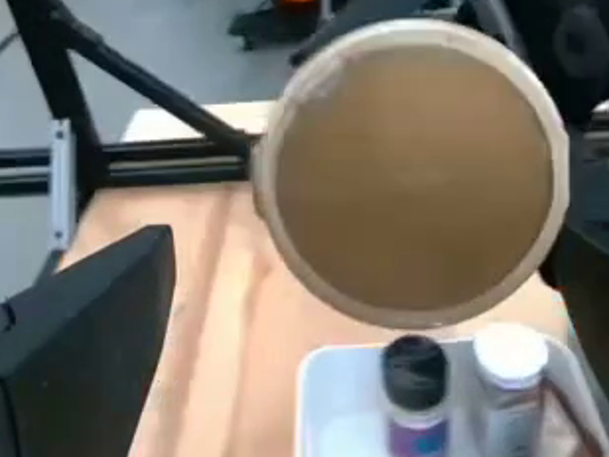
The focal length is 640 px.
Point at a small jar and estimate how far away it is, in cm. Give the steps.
Pixel: (511, 351)
Endpoints: (479, 394), (541, 394)
Apparent size = 541 - 479 = 62 px
True size: about 3.8 cm
Depth = focal length * true size / apparent size = 640 * 3.8 / 62 = 39.2 cm
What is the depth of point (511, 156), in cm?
12.2
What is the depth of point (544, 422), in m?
0.403
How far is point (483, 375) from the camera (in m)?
0.416
